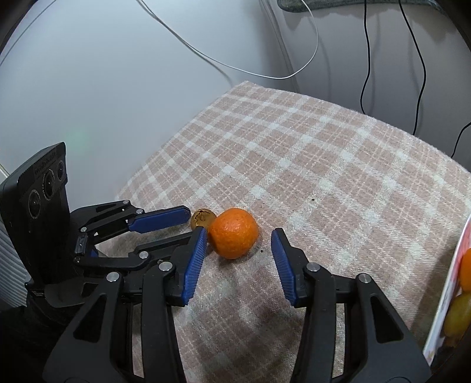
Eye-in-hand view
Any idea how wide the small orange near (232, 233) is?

The small orange near (232, 233): about 0.033m.

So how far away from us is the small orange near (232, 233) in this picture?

I'd estimate 0.120m.

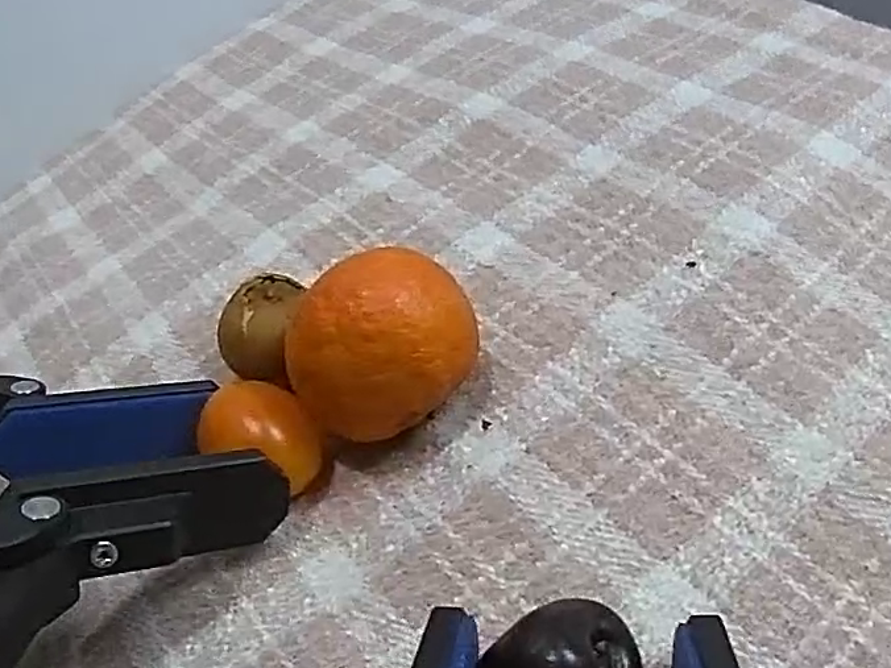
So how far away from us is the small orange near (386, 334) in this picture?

I'd estimate 0.144m.

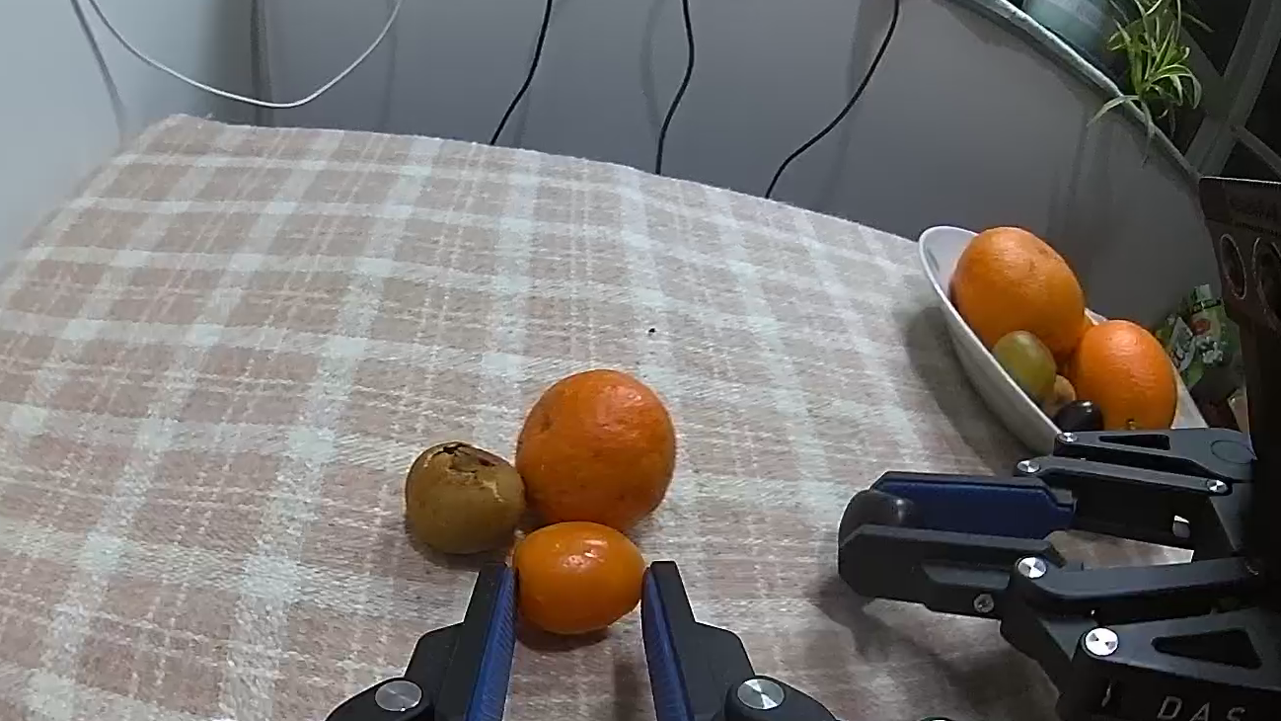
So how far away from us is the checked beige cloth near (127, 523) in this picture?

I'd estimate 0.117m.

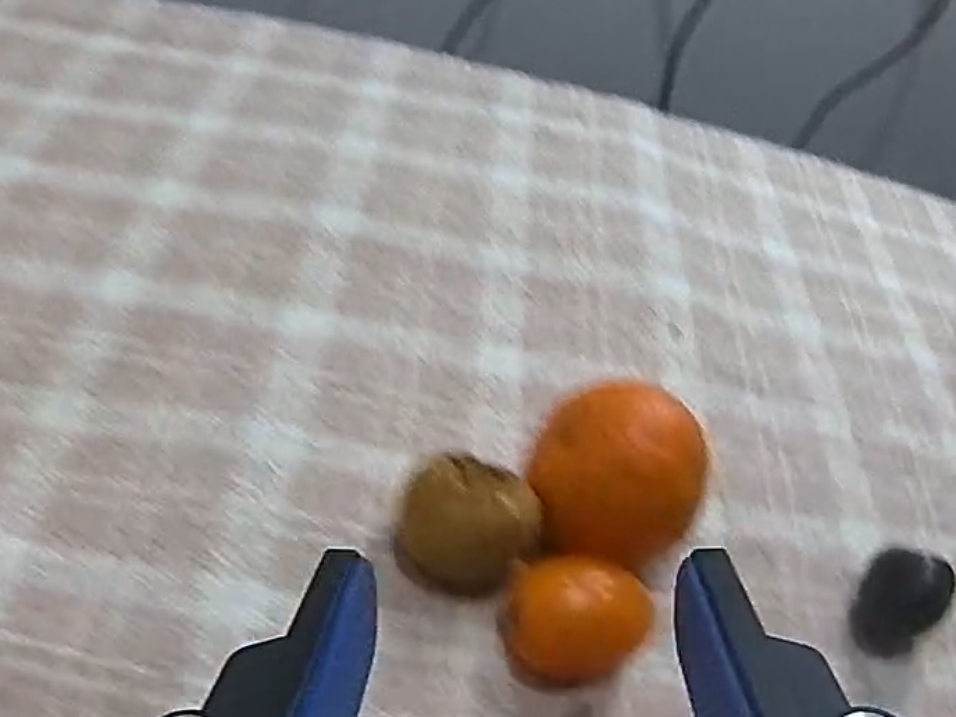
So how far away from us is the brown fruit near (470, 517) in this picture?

I'd estimate 0.156m.

